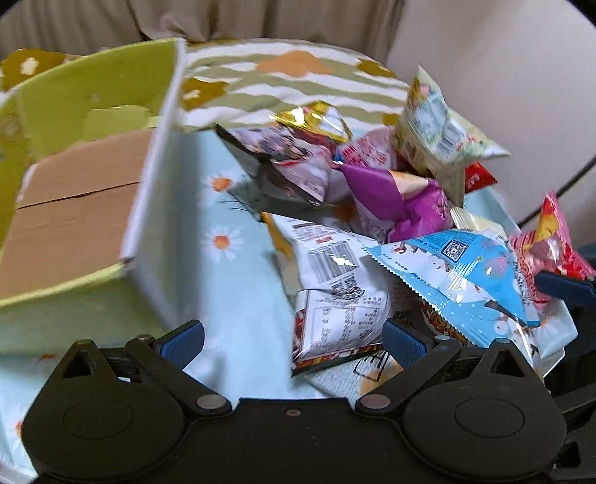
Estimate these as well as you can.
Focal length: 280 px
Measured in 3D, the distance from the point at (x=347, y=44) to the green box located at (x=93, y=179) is 132.9 cm.
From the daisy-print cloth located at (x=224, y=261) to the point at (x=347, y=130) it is 18.3 cm.
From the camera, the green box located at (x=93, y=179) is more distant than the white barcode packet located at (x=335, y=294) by 8.0 cm.
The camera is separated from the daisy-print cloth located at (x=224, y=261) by 23.3 cm.
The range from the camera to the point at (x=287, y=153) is 20.9 cm.
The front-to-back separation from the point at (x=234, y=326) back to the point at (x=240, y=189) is 6.7 cm.
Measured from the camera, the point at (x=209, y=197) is 26.5 cm away.
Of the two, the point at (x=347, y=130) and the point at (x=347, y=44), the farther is the point at (x=347, y=44).
